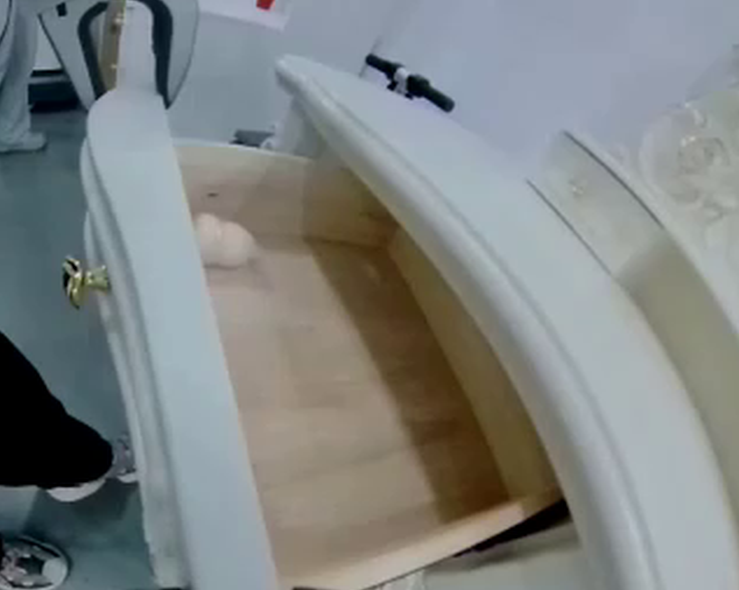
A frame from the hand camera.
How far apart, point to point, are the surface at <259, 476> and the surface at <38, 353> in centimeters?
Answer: 94.8
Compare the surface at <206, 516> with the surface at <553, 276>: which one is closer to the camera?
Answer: surface at <206, 516>
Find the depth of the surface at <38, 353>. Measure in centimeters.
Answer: 66.9
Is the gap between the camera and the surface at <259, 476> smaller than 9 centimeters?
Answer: no
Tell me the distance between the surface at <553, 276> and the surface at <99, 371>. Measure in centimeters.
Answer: 97.3
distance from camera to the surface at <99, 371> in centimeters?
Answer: 73.1
